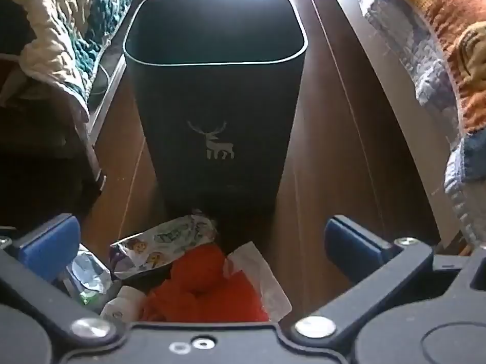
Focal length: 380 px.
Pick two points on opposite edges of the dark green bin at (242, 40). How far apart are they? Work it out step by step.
Real span ≈ 20.1 cm
Opposite edges: (136, 100), (296, 100)
Span in pixels = 296 - 136 = 160 px
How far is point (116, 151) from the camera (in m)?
0.681
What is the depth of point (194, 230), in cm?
52.0
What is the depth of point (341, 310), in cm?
6.0
